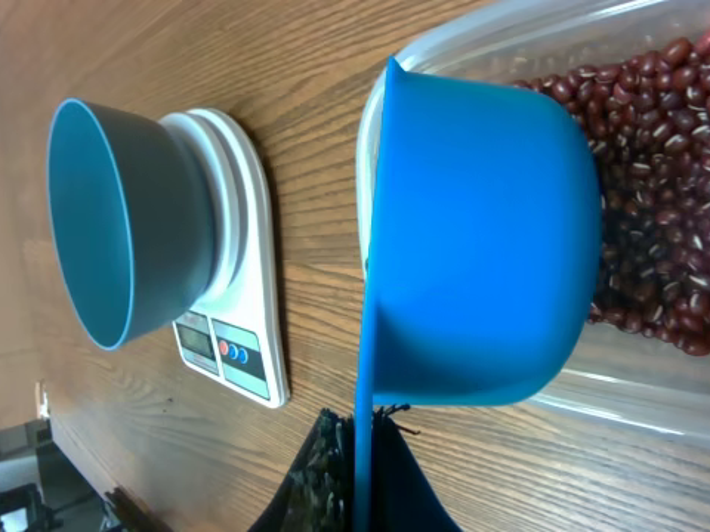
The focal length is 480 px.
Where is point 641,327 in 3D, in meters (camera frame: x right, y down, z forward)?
(0.093, 0.020, 0.152)

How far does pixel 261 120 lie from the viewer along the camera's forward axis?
1.113ft

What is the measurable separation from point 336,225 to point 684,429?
202 mm

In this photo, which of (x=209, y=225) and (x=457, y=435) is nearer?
(x=457, y=435)

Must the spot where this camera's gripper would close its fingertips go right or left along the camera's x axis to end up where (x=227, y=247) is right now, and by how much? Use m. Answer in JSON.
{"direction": "left", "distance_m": 0.088}

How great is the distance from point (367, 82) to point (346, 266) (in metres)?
0.11

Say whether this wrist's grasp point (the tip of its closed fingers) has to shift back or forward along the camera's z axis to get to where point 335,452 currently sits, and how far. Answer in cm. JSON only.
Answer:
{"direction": "back", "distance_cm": 2.1}

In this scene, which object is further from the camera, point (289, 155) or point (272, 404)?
point (272, 404)

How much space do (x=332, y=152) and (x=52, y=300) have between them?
767mm

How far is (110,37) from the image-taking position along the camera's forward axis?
51.2cm

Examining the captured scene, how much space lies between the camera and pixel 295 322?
0.34 metres

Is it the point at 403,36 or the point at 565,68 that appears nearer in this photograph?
the point at 565,68

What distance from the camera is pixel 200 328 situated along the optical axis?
0.41 metres

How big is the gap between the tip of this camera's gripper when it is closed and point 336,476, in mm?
28

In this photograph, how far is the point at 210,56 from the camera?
1.230 feet

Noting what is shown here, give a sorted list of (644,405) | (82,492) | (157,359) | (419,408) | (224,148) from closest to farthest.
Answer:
(644,405), (419,408), (224,148), (157,359), (82,492)

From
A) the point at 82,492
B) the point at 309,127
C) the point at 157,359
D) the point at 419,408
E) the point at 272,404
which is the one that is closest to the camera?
the point at 419,408

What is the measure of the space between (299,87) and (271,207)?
8.5cm

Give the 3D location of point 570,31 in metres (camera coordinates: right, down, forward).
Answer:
(0.060, -0.065, 0.130)

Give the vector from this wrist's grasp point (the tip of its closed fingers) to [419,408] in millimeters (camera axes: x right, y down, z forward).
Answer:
(34, 47, 177)

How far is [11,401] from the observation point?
3.241 feet

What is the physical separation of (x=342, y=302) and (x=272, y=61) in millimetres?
167

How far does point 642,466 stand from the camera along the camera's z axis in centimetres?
19.0

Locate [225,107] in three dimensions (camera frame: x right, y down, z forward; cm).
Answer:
(-9.9, -12.2, 36.9)

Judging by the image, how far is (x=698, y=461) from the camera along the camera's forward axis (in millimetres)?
175

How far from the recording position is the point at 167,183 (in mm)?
289

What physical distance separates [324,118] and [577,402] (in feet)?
0.68
